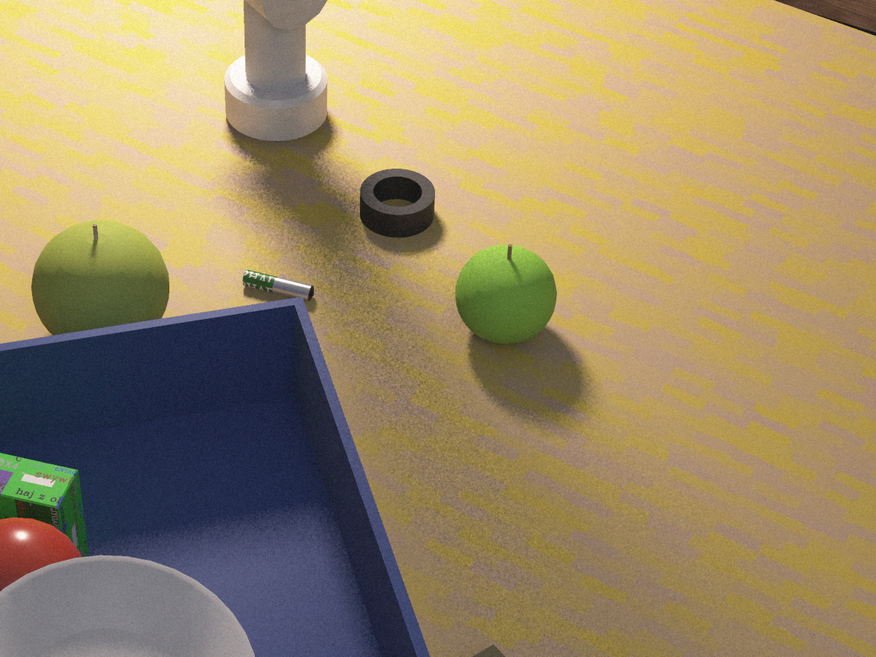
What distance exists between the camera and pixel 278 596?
3.336 feet

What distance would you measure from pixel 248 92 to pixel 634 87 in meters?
0.28

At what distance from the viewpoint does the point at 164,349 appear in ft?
3.53

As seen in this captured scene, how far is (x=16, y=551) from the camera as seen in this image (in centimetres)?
92.8

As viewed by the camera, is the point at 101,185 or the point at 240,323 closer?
the point at 240,323

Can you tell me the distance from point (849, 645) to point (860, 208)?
37.9 cm

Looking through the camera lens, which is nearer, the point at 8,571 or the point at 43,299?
the point at 8,571

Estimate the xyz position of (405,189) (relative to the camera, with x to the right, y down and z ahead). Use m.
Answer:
(-0.022, -0.092, 1.270)

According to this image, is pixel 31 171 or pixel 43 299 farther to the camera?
pixel 31 171

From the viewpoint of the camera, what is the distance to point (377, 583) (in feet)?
3.18

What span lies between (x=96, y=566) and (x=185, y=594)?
45 mm

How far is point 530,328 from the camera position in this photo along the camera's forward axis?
1149mm

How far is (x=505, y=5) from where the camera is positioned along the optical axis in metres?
1.46

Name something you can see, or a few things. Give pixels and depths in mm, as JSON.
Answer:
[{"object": "battery", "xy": [277, 285], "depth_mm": 1194}]

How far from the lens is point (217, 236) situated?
124.0 cm

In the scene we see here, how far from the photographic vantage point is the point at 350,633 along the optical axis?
1000 mm

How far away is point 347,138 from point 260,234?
12.0 centimetres

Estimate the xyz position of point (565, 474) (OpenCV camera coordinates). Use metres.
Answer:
(0.073, 0.083, 1.096)
